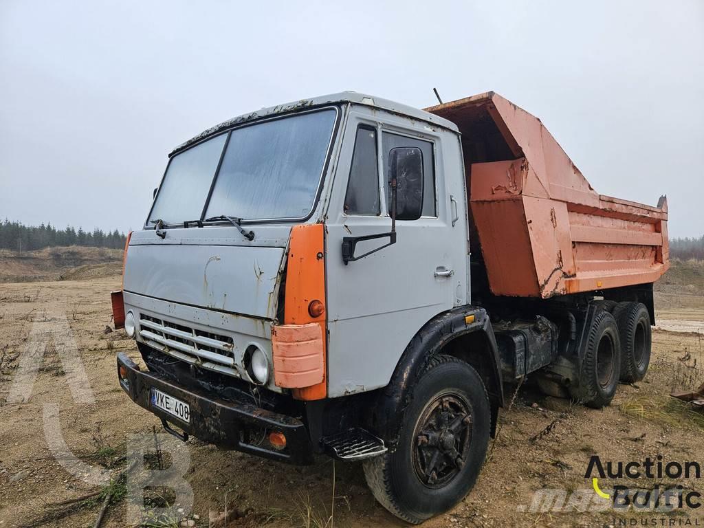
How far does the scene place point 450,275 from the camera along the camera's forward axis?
2932mm

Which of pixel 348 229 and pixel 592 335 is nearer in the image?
pixel 348 229

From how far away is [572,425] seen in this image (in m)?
4.23

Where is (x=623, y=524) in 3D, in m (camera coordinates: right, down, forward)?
(1.65, 1.58, 2.75)

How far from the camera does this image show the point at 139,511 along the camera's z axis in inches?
110

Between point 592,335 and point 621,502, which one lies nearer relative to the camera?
point 621,502

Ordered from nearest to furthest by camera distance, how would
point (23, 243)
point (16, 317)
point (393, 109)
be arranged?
point (393, 109)
point (16, 317)
point (23, 243)

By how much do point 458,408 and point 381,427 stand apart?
714 mm

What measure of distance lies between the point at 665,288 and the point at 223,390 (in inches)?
885

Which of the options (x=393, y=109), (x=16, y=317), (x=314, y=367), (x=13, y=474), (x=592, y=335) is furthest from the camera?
(x=16, y=317)

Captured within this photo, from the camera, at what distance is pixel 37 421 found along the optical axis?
13.5 feet

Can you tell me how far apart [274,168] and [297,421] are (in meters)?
1.37

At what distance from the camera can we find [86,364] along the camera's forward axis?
5.95 meters

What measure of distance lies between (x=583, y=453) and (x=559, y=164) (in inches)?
94.9

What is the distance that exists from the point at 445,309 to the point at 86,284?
757 inches

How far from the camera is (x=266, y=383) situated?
6.98 feet

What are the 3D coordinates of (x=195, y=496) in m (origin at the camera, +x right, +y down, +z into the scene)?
(-1.03, 1.53, 2.99)

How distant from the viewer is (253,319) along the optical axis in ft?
7.08

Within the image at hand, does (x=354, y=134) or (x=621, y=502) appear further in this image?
(x=621, y=502)

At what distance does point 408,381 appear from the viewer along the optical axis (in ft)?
8.04

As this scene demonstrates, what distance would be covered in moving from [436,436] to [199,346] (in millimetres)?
1477

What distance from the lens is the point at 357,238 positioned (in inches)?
86.8

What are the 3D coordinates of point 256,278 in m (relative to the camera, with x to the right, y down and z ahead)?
(-0.45, 0.07, 2.15)
